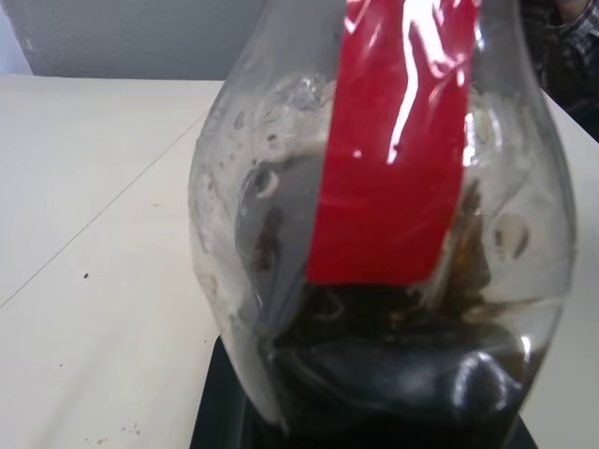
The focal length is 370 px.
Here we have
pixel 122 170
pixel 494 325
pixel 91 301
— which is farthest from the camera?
pixel 122 170

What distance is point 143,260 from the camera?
209mm

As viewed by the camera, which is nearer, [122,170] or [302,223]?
[302,223]

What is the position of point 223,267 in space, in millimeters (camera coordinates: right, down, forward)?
(-30, 16, 146)

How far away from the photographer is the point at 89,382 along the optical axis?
14.8 cm

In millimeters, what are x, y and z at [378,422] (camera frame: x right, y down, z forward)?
(16, 39, 74)

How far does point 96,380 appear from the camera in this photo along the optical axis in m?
0.148

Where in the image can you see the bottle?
(384, 225)

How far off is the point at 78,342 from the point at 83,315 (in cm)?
1.7

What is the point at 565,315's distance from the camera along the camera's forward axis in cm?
14.7

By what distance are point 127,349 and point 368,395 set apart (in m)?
0.122

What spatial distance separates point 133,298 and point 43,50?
26.03 inches

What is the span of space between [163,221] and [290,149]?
0.357ft

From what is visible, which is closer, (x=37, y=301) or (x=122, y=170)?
(x=37, y=301)

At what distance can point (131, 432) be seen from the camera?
13.3cm

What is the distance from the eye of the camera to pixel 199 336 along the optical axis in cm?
16.6

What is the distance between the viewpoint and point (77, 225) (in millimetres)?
237

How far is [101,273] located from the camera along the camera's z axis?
201 mm
